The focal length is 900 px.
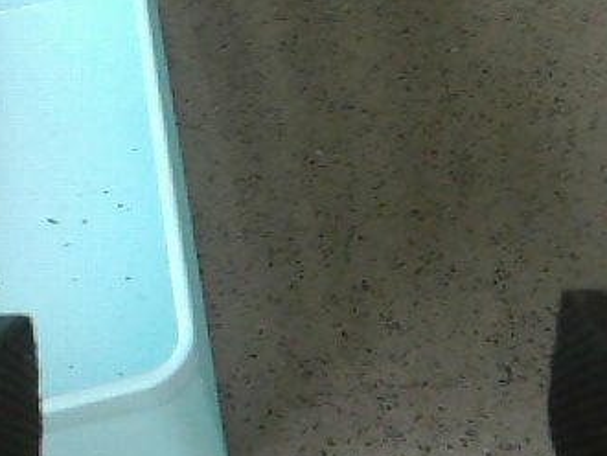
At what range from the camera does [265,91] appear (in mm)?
446

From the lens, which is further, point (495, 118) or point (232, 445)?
point (495, 118)

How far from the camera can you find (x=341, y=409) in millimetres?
343

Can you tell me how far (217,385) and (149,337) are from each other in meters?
0.035

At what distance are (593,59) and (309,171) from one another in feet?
0.490

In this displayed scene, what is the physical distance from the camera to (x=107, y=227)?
1.329 ft

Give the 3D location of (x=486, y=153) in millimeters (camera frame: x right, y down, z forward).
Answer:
(83, -33, 404)

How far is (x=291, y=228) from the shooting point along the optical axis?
1.293ft

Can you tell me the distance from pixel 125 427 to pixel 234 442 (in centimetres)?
9.2

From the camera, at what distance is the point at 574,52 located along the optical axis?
43.5 centimetres

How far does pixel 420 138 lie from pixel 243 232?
0.304 ft

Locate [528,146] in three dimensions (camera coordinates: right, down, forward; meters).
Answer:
(0.102, -0.037, 0.404)

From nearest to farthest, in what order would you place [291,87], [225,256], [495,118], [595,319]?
1. [595,319]
2. [225,256]
3. [495,118]
4. [291,87]

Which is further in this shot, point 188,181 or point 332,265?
point 188,181

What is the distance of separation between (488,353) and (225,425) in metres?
0.102

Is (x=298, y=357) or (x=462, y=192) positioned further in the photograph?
(x=462, y=192)

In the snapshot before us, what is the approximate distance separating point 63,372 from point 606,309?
296 millimetres

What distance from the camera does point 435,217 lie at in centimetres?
38.7

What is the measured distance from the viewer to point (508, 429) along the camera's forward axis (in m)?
0.330

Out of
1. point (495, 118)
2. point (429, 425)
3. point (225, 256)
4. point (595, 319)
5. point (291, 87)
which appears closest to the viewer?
point (595, 319)

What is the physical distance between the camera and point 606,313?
0.103 meters

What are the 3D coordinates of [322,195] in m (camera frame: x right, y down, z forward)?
(0.009, -0.014, 0.403)

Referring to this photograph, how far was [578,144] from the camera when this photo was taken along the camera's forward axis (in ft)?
1.316
